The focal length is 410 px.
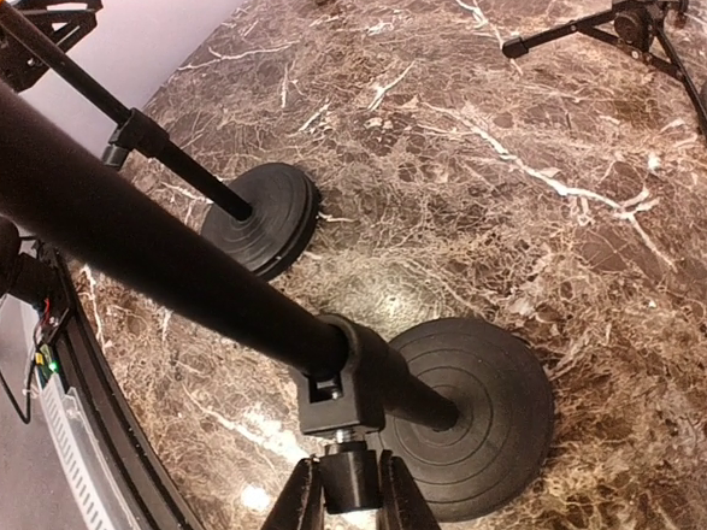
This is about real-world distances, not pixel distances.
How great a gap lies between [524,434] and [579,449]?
0.116ft

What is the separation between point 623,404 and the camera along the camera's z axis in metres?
0.174

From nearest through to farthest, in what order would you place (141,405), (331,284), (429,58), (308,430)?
(308,430) < (331,284) < (141,405) < (429,58)

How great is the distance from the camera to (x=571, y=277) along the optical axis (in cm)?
21.5

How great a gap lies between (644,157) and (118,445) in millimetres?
473

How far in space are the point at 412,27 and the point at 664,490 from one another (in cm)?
44.6

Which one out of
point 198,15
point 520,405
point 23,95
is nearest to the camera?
point 520,405

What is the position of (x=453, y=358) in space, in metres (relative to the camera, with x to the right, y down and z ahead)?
(0.052, 0.049, 0.208)

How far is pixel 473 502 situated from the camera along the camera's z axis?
0.566ft

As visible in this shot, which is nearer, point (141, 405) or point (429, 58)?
point (141, 405)

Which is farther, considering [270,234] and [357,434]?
[270,234]

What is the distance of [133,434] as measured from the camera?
309mm

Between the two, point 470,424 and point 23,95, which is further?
point 23,95

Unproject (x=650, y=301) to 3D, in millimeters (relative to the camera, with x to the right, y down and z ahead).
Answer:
(165, 20, 188)

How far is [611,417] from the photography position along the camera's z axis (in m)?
0.174

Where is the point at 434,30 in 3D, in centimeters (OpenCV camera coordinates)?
(8.2, -23.7, 36.7)

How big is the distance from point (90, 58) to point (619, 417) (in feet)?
2.688

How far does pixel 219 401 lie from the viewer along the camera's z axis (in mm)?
280

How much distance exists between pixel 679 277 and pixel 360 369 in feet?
0.681

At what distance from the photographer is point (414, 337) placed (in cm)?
22.3

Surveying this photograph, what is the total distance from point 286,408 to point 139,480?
0.519 feet

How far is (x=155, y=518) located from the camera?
25.5 centimetres

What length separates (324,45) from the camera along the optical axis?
439 millimetres
